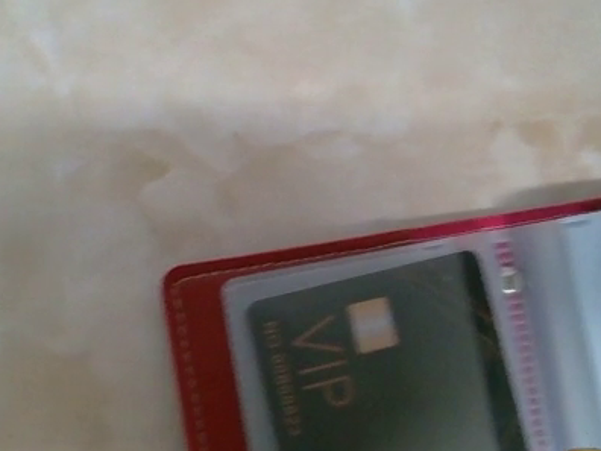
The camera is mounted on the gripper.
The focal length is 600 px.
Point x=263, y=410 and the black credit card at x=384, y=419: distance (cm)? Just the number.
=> 2.6
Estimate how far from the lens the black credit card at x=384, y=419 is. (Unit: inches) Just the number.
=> 5.1
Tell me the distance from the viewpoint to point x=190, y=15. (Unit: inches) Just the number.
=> 5.6
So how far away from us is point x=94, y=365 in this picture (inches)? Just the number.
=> 5.1
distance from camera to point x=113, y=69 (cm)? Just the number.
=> 13.8
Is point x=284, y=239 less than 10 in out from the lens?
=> Yes.
